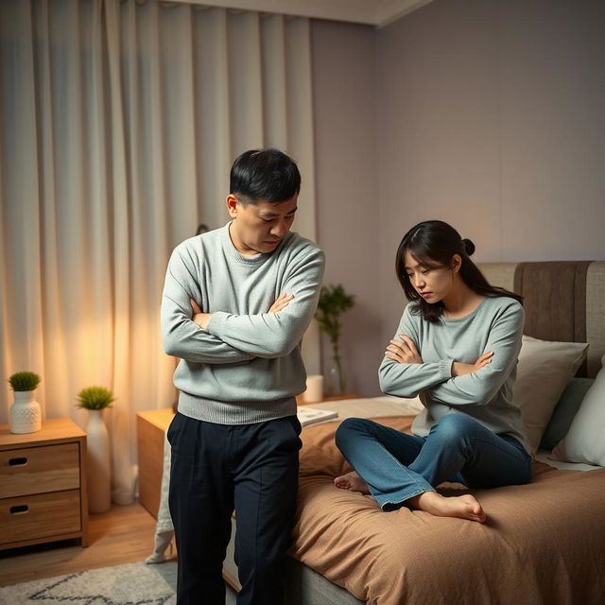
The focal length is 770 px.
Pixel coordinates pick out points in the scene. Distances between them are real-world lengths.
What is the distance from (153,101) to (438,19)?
4.77 ft

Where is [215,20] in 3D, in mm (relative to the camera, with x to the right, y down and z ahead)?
(-443, -1431, 3902)

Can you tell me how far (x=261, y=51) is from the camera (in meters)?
4.06

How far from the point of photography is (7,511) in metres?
3.10

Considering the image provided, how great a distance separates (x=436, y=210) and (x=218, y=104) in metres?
1.23

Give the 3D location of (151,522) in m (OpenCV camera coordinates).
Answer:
(-0.68, 1.00, 3.49)

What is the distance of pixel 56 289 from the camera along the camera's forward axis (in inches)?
142

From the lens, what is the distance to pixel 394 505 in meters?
1.97

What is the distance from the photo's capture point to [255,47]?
3.98 m

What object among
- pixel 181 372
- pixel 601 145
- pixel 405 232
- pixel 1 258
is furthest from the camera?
pixel 405 232

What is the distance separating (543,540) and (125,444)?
244 cm

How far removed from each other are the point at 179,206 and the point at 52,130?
0.69m

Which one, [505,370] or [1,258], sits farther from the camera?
[1,258]

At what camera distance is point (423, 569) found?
1.70 metres

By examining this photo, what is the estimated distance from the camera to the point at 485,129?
352 centimetres

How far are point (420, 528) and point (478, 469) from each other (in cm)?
34

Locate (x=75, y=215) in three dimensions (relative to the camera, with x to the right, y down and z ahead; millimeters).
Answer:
(-1069, -411, 3619)

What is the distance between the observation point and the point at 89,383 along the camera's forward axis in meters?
3.71

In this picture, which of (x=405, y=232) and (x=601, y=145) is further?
(x=405, y=232)

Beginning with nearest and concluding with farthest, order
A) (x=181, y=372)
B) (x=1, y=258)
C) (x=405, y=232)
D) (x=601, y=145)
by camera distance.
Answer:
1. (x=181, y=372)
2. (x=601, y=145)
3. (x=1, y=258)
4. (x=405, y=232)

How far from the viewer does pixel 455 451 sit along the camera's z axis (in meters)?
1.97

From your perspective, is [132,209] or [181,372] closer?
[181,372]

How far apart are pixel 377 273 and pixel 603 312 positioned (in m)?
1.77
